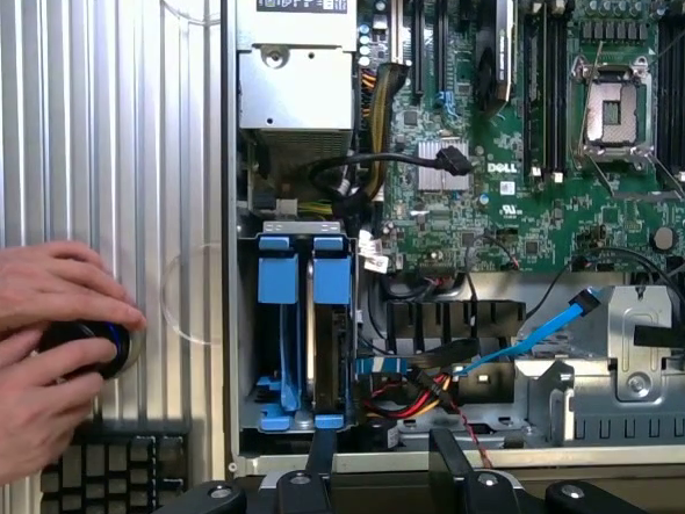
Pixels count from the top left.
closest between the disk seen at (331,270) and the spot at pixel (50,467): disk seen at (331,270)
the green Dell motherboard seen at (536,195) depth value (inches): 16
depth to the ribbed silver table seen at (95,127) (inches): 17
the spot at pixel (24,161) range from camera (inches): 17
